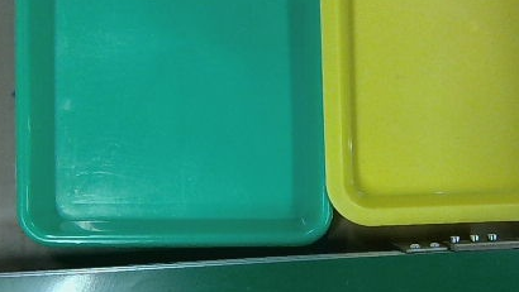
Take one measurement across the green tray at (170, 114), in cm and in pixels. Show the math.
Real size ≈ 24.5 cm
Opposite edges: (16, 70), (319, 67)
Size in the image = √((319 − 16)² + (70 − 67)²) = 303 px
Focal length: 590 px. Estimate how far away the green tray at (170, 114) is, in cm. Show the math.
Distance from the camera = focal length × real size ÷ size in the image = 590 × 24.5 ÷ 303 = 47.7 cm
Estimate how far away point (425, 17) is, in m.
0.50
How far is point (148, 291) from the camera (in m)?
0.43
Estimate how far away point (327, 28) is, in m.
0.47
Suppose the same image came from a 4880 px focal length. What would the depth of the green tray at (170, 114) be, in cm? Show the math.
Distance from the camera = focal length × real size ÷ size in the image = 4880 × 24.5 ÷ 303 = 394.6 cm
